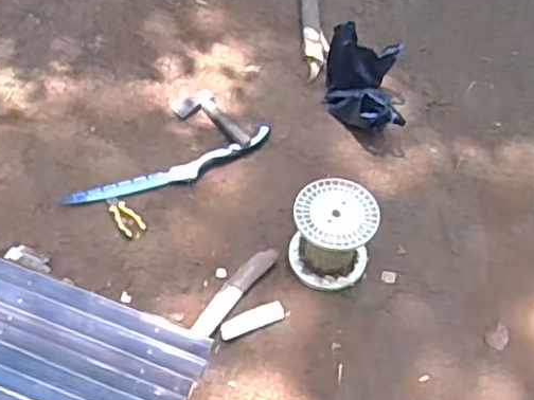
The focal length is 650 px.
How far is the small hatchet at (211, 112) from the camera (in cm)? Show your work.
Opposite edges: (171, 104), (250, 140)
True size: about 24.8 cm
Apparent size = sqrt((250 - 171)^2 + (140 - 104)^2) = 87 px
Depth = focal length * true size / apparent size = 650 * 24.8 / 87 = 185.3 cm
